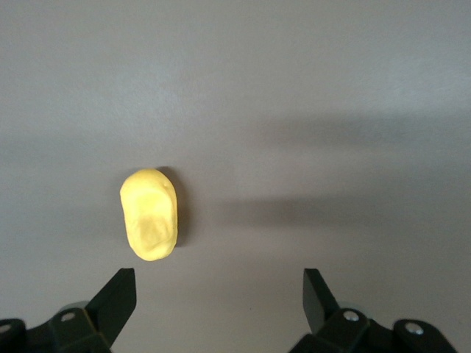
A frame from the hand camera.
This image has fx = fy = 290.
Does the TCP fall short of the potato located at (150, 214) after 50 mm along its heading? yes
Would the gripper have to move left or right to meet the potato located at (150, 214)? left
